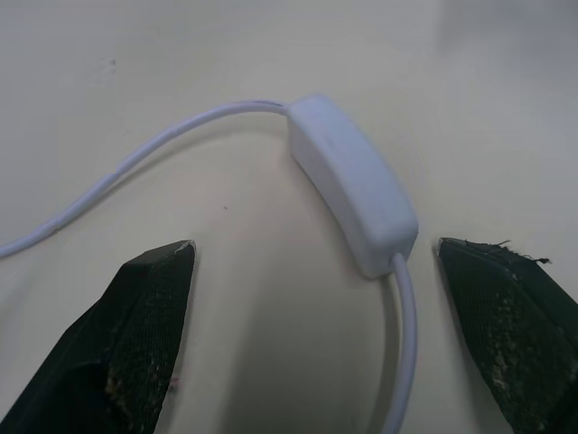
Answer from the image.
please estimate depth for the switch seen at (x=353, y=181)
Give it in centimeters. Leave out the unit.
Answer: 8.8
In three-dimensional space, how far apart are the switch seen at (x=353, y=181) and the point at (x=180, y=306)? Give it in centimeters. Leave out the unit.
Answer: 5.3
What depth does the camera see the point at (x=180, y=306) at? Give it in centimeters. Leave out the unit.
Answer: 8.8
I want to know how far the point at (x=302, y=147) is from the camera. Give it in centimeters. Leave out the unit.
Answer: 10.3
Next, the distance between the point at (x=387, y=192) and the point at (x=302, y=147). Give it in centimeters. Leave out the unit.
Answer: 3.0
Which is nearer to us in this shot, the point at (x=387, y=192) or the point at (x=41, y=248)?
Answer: point at (x=387, y=192)
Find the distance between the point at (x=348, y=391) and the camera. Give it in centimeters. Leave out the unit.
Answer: 8.4
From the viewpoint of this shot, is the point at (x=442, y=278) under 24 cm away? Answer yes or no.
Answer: Yes.
